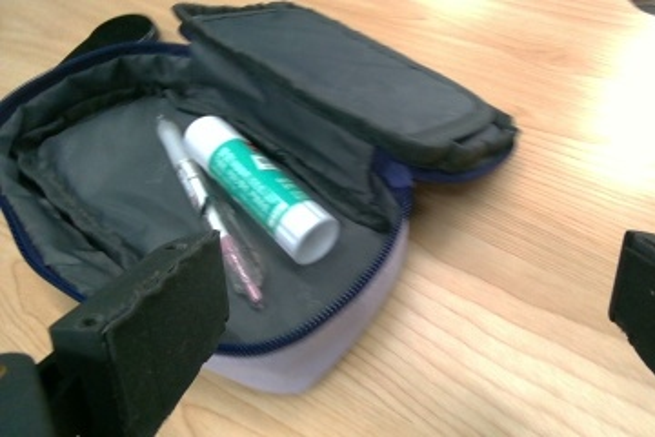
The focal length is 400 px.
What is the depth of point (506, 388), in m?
0.16
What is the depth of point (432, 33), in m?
0.29
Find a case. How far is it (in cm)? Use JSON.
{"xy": [364, 122], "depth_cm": 16.8}
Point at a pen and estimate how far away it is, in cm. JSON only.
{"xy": [244, 275], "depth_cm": 17.8}
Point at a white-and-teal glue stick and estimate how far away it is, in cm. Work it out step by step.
Location: (295, 221)
Edges: (242, 205), (277, 170)
Apparent size = √((277 − 242)² + (205 − 170)²) = 49 px
Physical size ≈ 2.2 cm
Distance = focal length × physical size ÷ apparent size = 400 × 2.2 ÷ 49 = 18.0 cm
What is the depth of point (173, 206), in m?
0.20
